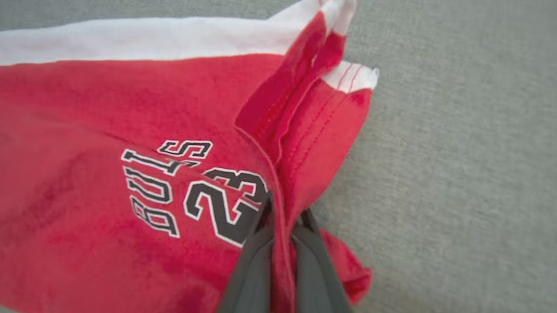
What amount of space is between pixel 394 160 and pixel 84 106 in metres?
0.190

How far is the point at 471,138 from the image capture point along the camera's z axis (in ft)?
0.370

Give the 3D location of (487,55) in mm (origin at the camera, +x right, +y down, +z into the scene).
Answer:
(111, -54, 129)

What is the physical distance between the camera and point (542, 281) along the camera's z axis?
0.088 metres

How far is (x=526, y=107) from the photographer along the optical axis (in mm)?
115

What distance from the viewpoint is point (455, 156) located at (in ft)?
0.363

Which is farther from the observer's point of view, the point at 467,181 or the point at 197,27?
the point at 197,27

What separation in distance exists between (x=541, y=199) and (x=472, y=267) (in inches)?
1.70

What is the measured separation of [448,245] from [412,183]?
2.9cm

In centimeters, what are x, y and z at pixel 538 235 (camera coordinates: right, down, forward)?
(10.7, 3.2, 9.4)

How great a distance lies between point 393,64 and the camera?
0.442 feet

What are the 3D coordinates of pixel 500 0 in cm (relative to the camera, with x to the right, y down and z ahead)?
(13.3, -9.3, 14.5)

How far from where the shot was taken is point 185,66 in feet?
0.513

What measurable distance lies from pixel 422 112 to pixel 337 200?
6.1cm

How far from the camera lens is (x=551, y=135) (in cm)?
10.8

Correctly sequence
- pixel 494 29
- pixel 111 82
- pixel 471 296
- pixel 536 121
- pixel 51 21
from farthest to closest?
1. pixel 51 21
2. pixel 111 82
3. pixel 494 29
4. pixel 536 121
5. pixel 471 296

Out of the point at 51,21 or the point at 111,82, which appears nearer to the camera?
the point at 111,82

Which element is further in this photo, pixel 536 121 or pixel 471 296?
pixel 536 121

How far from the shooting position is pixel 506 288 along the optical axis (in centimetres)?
8.9

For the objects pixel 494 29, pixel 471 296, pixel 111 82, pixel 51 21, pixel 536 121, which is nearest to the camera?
pixel 471 296

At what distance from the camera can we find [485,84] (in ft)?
0.403

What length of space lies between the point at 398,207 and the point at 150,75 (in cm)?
16.1

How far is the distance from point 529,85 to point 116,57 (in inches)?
9.61
